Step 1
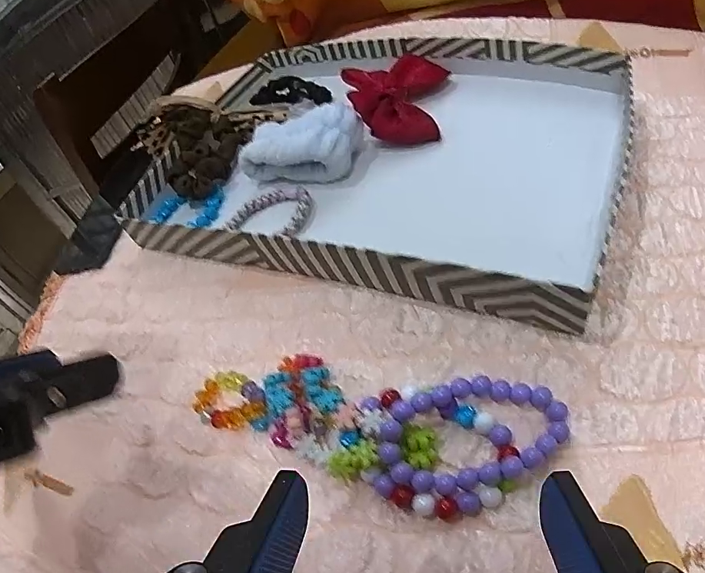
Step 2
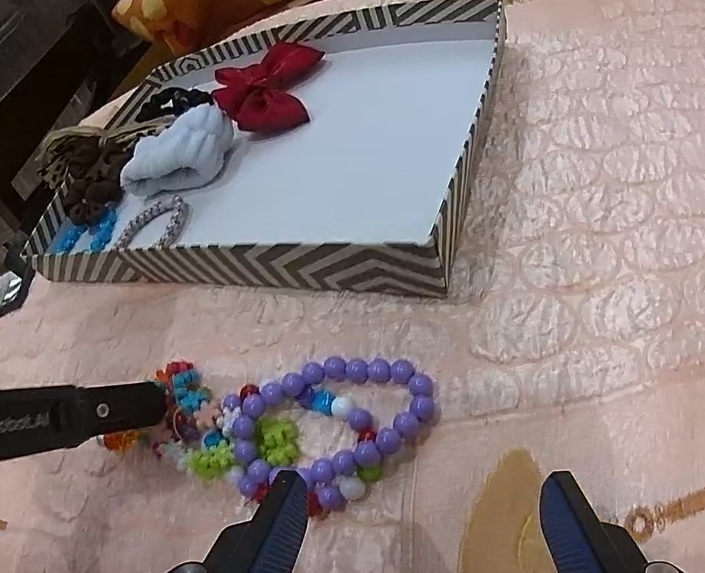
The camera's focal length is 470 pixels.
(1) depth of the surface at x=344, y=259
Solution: 0.184 meters
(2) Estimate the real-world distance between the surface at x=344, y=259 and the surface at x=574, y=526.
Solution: 0.129 meters
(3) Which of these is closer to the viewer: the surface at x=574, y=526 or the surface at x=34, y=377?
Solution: the surface at x=574, y=526
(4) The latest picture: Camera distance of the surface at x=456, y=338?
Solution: 0.181 meters
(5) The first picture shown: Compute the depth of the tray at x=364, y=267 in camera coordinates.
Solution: 0.229 meters
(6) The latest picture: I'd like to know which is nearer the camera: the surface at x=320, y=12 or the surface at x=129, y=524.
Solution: the surface at x=129, y=524
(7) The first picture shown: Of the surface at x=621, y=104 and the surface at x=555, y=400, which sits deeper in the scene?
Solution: the surface at x=621, y=104
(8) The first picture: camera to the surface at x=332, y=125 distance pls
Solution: 0.296 meters
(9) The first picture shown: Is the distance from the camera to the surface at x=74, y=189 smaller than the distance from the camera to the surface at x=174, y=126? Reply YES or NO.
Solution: NO
